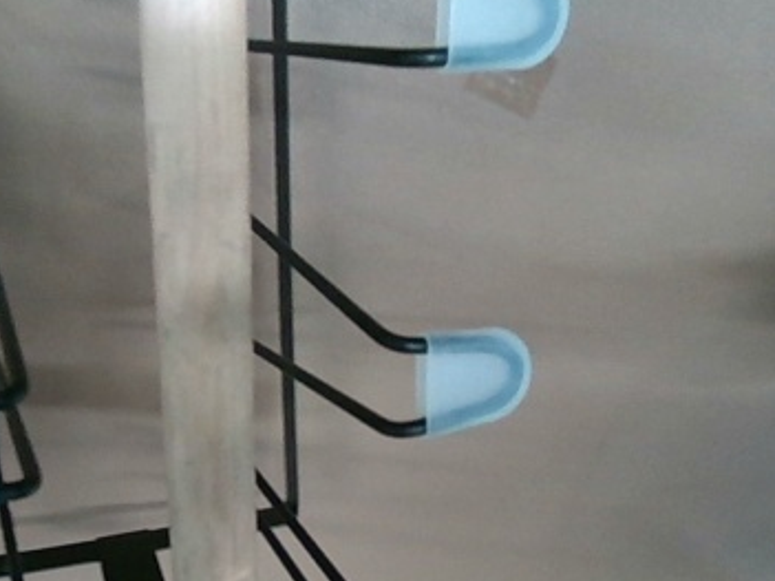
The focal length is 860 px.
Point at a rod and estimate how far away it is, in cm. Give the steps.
Pixel: (197, 250)
Edge pixels: (158, 338), (253, 336)
Size in the image = sqrt((253 - 158)^2 + (338 - 336)^2) = 95 px
Actual size ≈ 1.3 cm
Distance from the camera = focal length * actual size / size in the image = 860 * 1.3 / 95 = 11.8 cm
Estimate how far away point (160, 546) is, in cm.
33.7
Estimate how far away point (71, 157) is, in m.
0.299
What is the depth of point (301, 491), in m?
0.366
